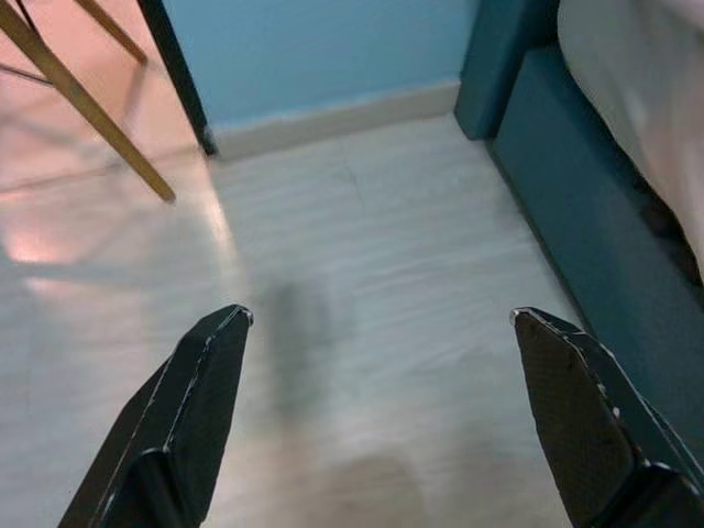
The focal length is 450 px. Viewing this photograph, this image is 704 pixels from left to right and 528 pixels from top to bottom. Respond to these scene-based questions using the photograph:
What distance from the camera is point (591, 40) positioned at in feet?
1.484

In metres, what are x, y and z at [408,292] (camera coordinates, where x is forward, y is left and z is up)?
(0.666, -0.082, -0.045)

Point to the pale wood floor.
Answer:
(364, 252)

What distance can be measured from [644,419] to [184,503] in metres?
0.073

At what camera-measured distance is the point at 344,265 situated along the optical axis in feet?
2.259

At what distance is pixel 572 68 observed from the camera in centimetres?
51.1

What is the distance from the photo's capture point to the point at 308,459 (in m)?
0.554

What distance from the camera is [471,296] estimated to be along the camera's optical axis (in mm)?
664

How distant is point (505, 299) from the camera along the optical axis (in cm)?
66.3

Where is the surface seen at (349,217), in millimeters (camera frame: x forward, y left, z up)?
(737, 6, 72)

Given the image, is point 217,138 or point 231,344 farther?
point 217,138

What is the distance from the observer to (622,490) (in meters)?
0.067

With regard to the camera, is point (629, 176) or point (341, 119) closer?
point (629, 176)

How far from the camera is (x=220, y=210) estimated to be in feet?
2.420

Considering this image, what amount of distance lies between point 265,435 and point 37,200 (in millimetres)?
558

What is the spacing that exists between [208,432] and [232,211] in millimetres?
688

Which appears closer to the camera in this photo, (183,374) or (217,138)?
(183,374)
